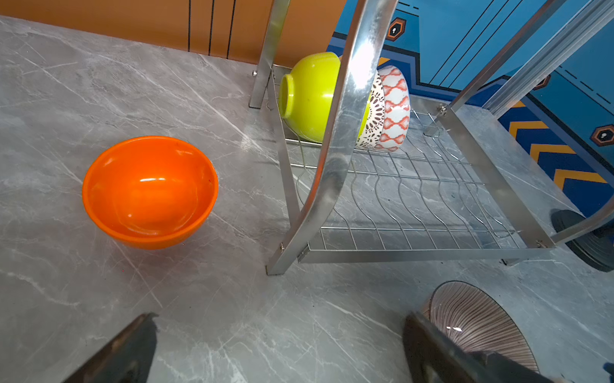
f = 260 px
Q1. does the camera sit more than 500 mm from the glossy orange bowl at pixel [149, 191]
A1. nope

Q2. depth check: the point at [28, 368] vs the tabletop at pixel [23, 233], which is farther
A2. The farther one is the tabletop at pixel [23, 233].

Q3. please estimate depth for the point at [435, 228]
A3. Maybe 41.9 cm.

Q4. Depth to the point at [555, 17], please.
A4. Its depth is about 64.6 cm.

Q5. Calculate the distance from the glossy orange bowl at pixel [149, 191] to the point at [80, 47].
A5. Looks like 29.0 cm.

